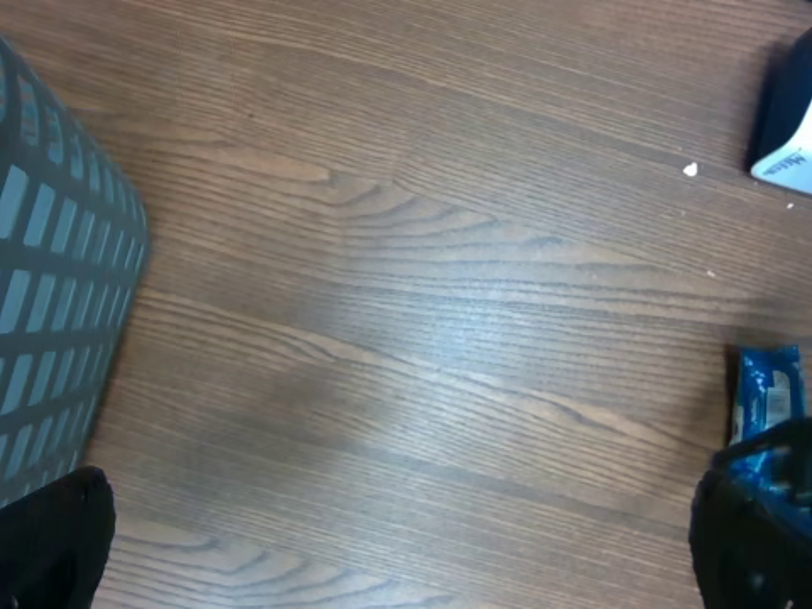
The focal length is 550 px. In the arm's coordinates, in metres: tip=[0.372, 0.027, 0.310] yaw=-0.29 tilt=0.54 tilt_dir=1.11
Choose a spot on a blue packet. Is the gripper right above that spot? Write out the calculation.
Blue packet: at (770, 395)
Where the gripper would land: (349, 381)
Offset right in the image: about 0.310 m
Offset up in the image: about -0.008 m
Image right, in the arm's axes = (cos(yaw), sin(yaw)) = (cos(-0.29), sin(-0.29)) = (0.958, -0.286)
Image up, in the arm's axes = (-sin(yaw), cos(yaw)) = (0.286, 0.958)
Move = offset right * image right + offset up * image up = 0.310 * (0.958, -0.286) + (-0.008) * (0.286, 0.958) = (0.295, -0.096) m
Goal = tip + move = (0.372, 0.027) + (0.295, -0.096) = (0.667, -0.069) m
Length of the move = sqrt(0.295^2 + (-0.096)^2) = 0.310 m
Lined up (within 0.02 m)? 0.310 >= 0.02, so no
